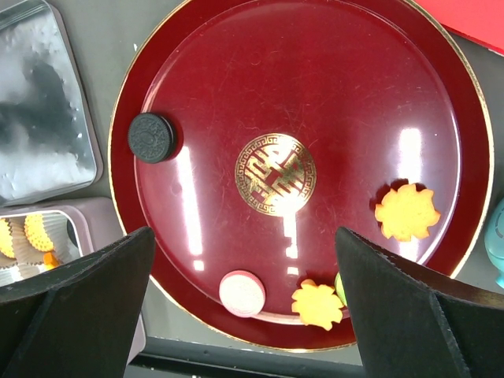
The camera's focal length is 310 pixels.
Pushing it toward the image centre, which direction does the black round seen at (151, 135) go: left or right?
Right.
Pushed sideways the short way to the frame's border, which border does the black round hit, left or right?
Left.
